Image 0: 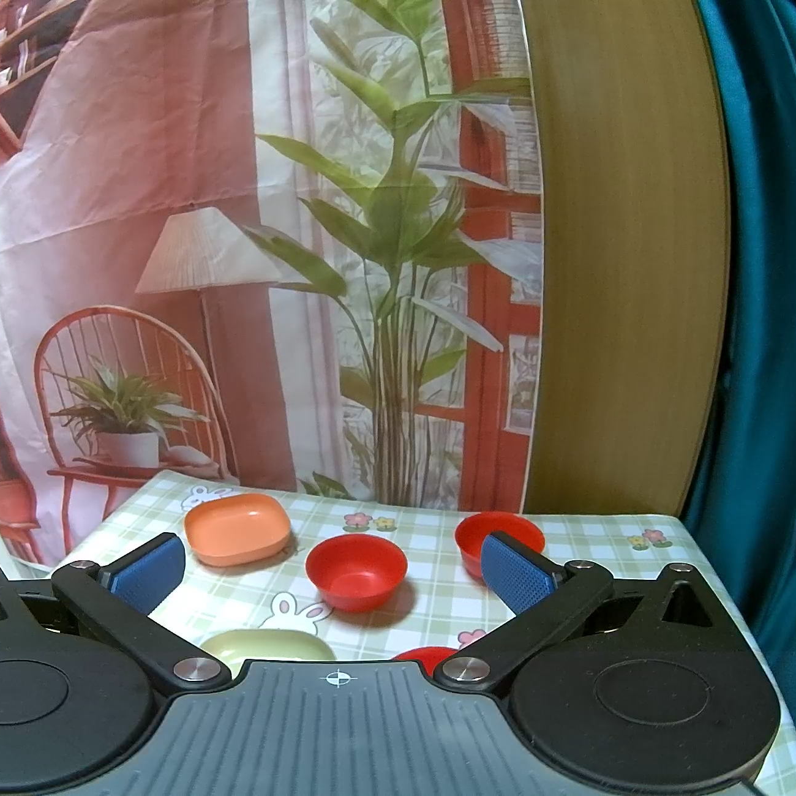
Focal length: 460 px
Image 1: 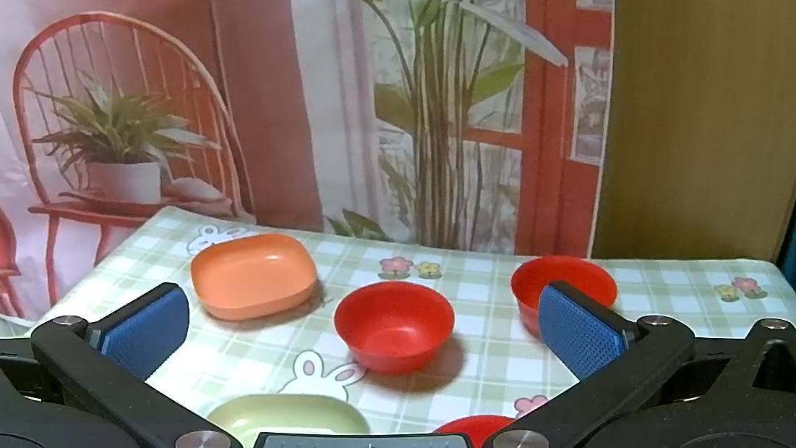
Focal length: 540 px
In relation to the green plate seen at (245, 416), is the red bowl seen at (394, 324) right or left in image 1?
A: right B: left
A
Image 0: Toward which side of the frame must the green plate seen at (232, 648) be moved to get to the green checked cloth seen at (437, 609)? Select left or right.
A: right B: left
A
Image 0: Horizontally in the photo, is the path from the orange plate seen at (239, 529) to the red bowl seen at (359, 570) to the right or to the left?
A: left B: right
B
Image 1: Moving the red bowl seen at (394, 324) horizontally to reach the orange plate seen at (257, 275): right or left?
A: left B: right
A
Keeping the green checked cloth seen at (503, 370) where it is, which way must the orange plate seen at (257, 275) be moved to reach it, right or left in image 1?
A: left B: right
B
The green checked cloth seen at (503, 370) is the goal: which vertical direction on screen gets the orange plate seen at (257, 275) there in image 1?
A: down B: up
A
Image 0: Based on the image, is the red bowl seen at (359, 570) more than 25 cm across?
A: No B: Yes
A
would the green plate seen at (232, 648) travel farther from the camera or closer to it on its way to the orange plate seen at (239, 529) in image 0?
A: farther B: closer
A
